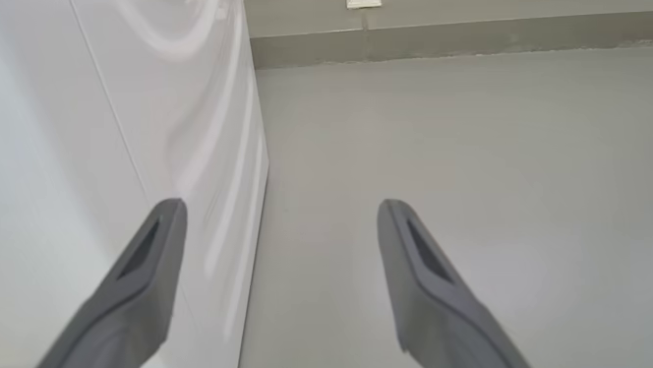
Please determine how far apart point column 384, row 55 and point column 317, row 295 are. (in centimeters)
They're about 65.1 cm apart.

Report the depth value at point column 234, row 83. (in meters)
Maybe 0.556 m.

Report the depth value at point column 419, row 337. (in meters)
Close to 0.086 m.

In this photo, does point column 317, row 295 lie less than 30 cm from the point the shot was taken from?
no

